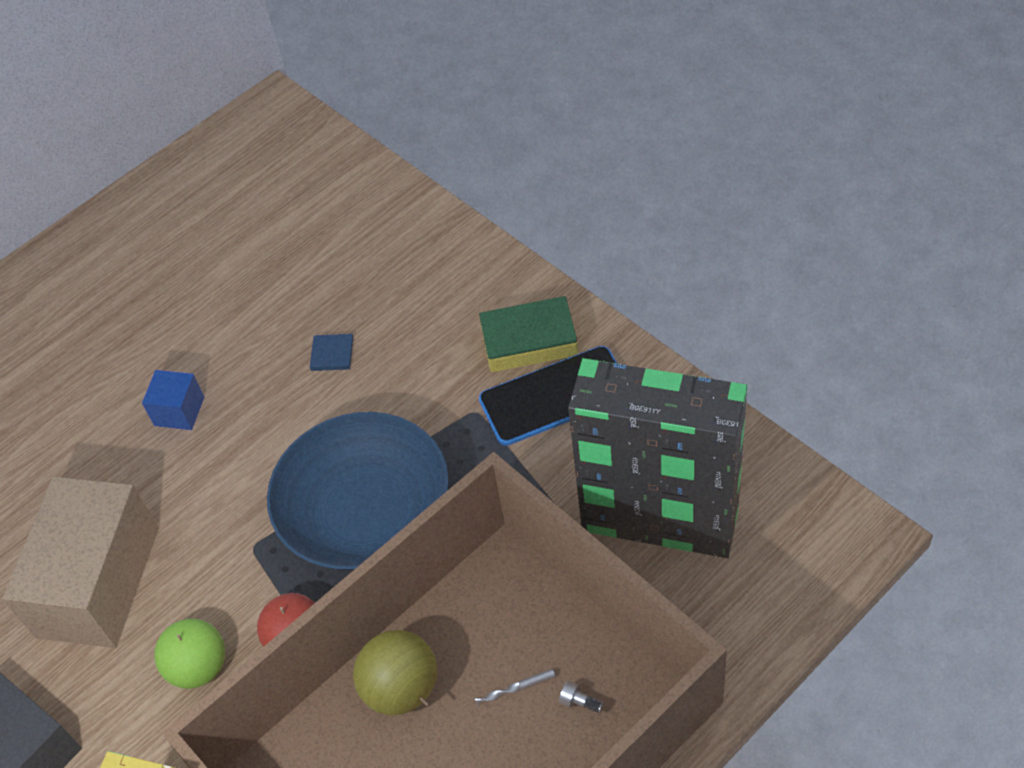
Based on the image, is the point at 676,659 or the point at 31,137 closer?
the point at 676,659

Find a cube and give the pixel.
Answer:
(173, 399)

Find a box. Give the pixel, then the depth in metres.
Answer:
(658, 455), 1.286 metres

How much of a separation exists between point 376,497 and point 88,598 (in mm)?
309

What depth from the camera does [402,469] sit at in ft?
4.91

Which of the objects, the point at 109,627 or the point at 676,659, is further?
the point at 109,627

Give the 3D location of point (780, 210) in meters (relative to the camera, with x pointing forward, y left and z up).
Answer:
(2.686, -0.515, 0.333)

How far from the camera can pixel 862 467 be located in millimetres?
2341

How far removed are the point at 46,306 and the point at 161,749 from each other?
0.61 m

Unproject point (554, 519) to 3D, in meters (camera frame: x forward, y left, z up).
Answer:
(1.323, -0.040, -0.128)

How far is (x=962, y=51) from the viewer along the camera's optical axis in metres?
2.89

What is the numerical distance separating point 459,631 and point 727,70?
6.068 ft

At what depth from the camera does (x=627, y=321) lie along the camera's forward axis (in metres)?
1.60

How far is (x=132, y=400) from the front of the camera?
159.7 centimetres

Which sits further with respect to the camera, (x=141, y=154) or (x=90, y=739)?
(x=141, y=154)

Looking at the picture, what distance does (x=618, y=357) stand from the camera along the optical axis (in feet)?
5.14

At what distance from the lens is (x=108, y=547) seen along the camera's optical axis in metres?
1.38

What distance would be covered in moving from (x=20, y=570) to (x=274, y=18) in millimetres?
2049

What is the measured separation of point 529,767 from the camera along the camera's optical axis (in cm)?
130.0
